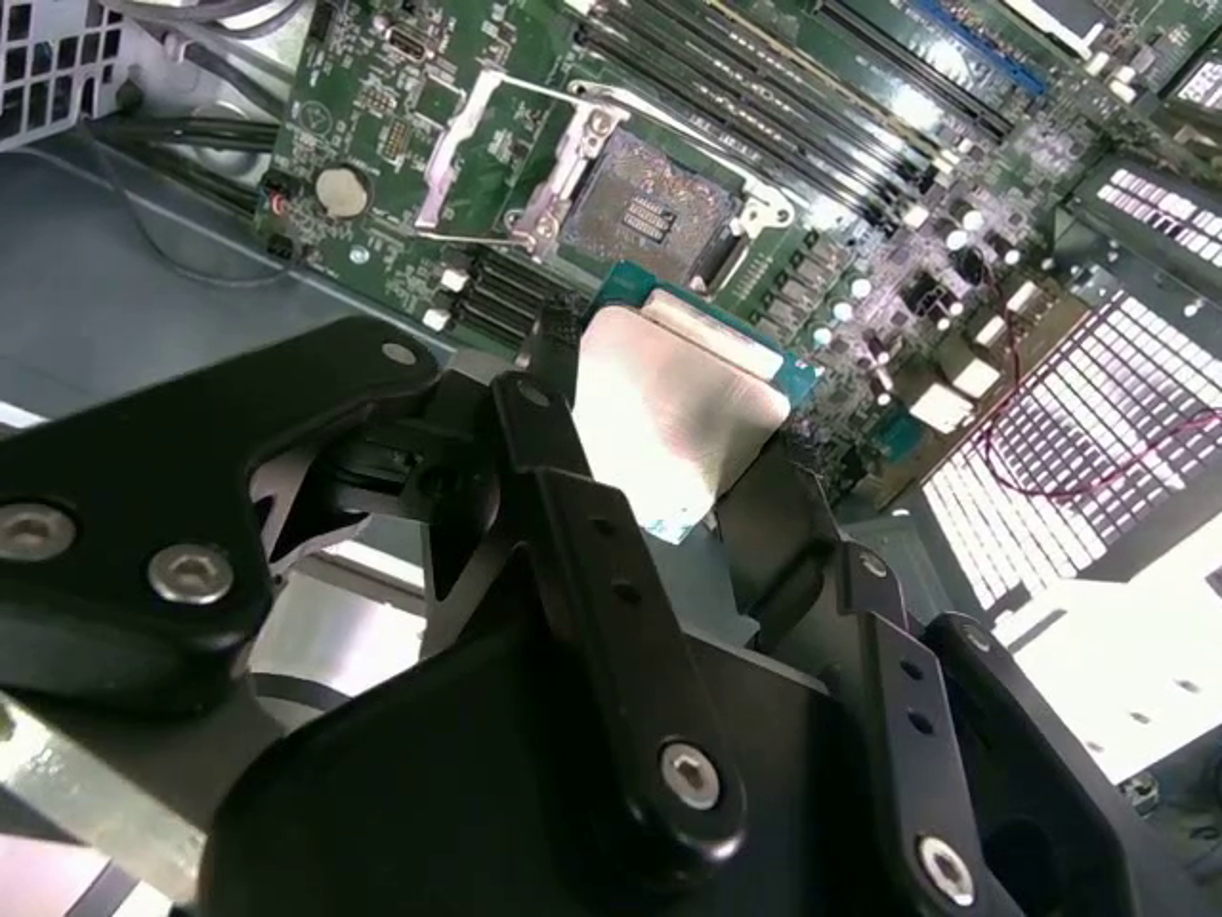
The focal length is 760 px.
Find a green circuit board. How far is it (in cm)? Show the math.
Pixel: (787, 157)
Edge pixels: (268, 238), (1047, 238)
Span in pixels = 1047 - 268 = 779 px
Physical span ~ 32.5 cm
Depth = focal length * physical span / span in pixels = 760 * 32.5 / 779 = 31.7 cm
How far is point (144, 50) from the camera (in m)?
0.29
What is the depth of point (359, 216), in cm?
31.2
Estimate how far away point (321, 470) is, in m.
0.10
